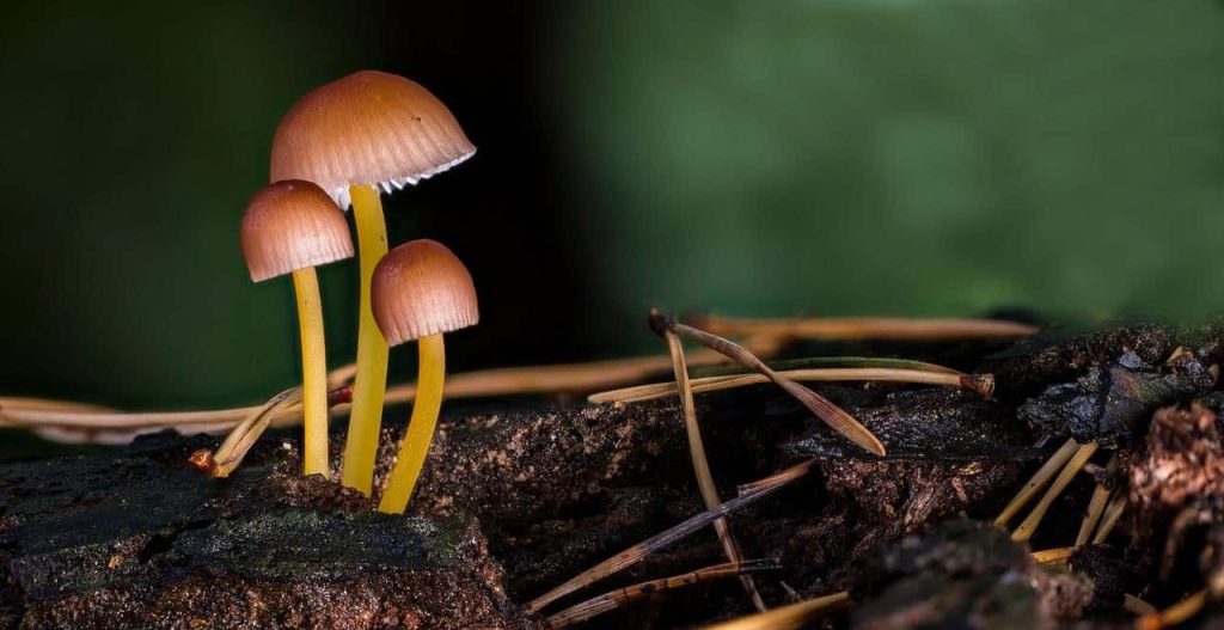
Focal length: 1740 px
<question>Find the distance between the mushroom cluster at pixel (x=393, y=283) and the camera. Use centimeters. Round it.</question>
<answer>20cm</answer>
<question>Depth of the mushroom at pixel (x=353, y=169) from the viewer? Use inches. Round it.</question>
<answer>8in</answer>
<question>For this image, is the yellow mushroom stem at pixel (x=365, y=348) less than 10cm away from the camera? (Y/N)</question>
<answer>N</answer>
